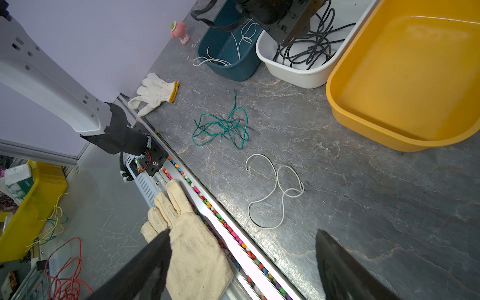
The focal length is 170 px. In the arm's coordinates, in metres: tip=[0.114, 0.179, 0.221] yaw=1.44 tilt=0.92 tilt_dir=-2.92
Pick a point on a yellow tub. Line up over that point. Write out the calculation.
Yellow tub: pixel (404, 82)
Going straight down, the gripper lands at: (294, 222)
Error right in the image ≈ 0.193 m
Error up in the image ≈ 0.193 m
Image right, in the arm's axes = (cos(yaw), sin(yaw)) = (cos(1.44), sin(1.44)) = (0.130, 0.991)
Image up, in the arm's axes = (-sin(yaw), cos(yaw)) = (-0.991, 0.130)
Move = error right * image right + error up * image up = 0.193 * (0.130, 0.991) + 0.193 * (-0.991, 0.130) = (-0.166, 0.216) m
Goal = tip + move = (0.114, 0.179) + (-0.166, 0.216) = (-0.052, 0.395) m
Length of the move = sqrt((-0.166)^2 + 0.216^2) = 0.272 m
Lined up to begin with (within 0.02 m)? 0.272 >= 0.02, so no
